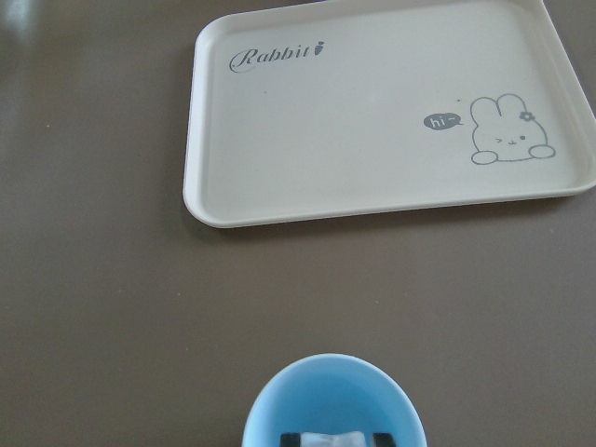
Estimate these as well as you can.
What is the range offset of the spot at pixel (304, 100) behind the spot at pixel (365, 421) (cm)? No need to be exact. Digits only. 12
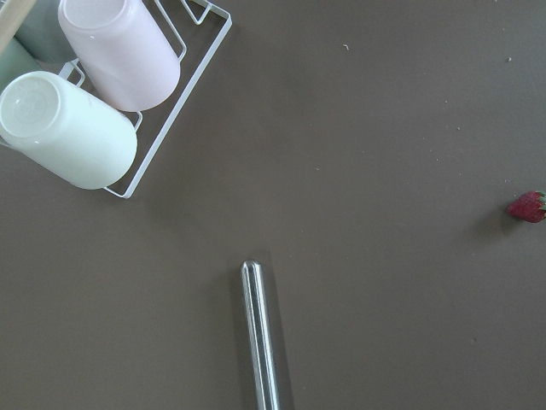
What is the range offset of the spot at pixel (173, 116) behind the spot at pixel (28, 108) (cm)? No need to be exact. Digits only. 16
